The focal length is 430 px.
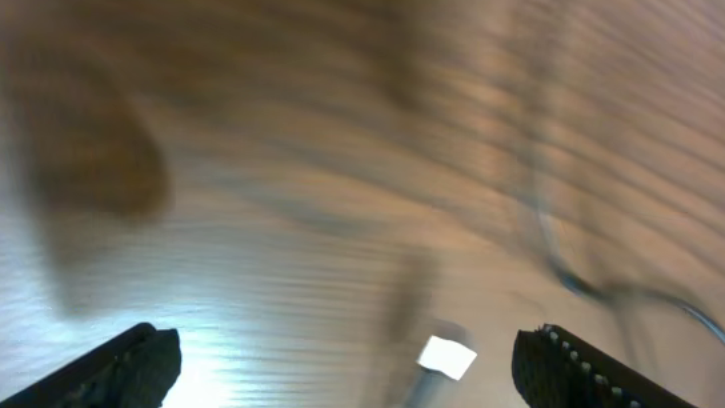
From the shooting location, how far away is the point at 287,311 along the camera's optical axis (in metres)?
0.14

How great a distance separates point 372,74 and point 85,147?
0.271ft

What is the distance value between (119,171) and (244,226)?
1.46 inches

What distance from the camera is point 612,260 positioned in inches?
8.17

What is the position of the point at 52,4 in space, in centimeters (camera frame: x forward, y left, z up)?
(9.7, 7.3, 4.7)

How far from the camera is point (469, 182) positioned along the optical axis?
16.1 centimetres

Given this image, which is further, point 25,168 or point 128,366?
point 25,168

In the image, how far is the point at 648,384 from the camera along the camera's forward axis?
69 mm

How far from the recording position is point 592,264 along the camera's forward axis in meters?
0.20

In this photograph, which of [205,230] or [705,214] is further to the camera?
[705,214]

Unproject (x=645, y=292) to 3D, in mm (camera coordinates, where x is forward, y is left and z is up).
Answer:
(226, -145, -45)

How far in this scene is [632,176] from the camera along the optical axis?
0.20 meters

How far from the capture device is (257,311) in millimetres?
139

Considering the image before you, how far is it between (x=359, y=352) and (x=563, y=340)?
88mm

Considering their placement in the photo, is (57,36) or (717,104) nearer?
(57,36)

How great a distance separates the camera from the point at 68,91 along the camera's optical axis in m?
0.10

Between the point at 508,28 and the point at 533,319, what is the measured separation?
0.12 m

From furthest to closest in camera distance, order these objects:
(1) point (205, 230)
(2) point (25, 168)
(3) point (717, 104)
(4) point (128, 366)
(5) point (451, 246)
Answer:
(3) point (717, 104) → (5) point (451, 246) → (1) point (205, 230) → (2) point (25, 168) → (4) point (128, 366)

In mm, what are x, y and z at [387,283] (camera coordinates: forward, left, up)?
(157, -9, -28)

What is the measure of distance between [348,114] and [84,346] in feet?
0.33

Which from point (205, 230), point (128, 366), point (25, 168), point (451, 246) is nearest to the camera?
point (128, 366)

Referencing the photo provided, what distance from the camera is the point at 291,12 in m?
0.12

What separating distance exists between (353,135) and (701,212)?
0.20 metres
